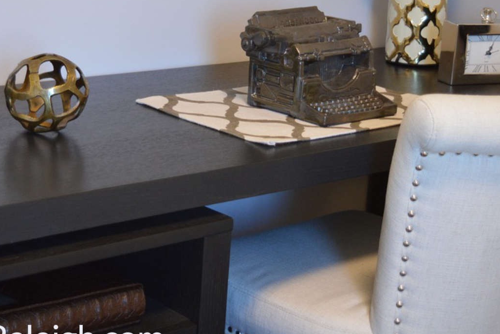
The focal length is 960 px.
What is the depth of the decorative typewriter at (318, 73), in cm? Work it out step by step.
Edge pixels: (248, 103), (394, 103)
Physical span ≈ 24.4 cm
Span in the image = 394 - 248 = 146 px
Depth = focal length · physical span / span in the image = 960 · 24.4 / 146 = 160.4 cm
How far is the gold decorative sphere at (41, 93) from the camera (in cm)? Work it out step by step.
Edge pixels: (4, 93), (89, 93)
Physical span ≈ 12.5 cm
Span in the image = 89 - 4 = 85 px
Depth = focal length · physical span / span in the image = 960 · 12.5 / 85 = 141.2 cm
